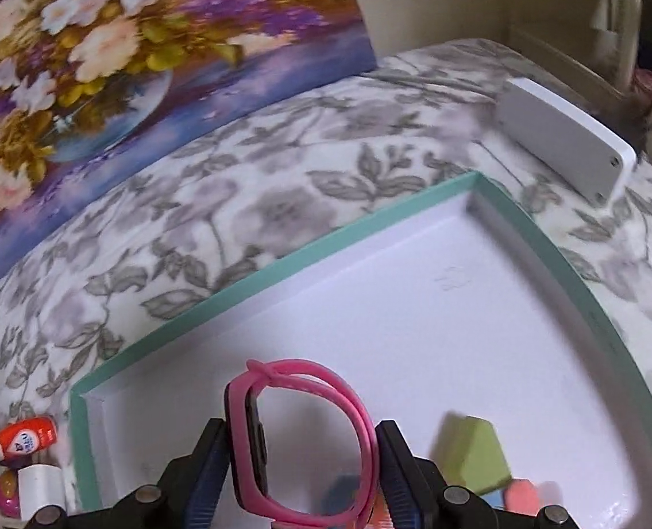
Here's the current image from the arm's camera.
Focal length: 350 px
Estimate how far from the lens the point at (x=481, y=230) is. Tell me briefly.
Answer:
The point at (x=481, y=230) sits about 8.0 in away.
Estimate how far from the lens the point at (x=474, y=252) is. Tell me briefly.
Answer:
The point at (x=474, y=252) sits about 7.7 in away.
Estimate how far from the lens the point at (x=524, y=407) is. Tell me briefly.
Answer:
The point at (x=524, y=407) sits about 5.6 in away.
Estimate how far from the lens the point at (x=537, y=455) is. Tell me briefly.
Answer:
The point at (x=537, y=455) sits about 5.0 in away.
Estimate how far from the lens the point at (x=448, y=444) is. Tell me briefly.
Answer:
The point at (x=448, y=444) sits about 5.6 in away.
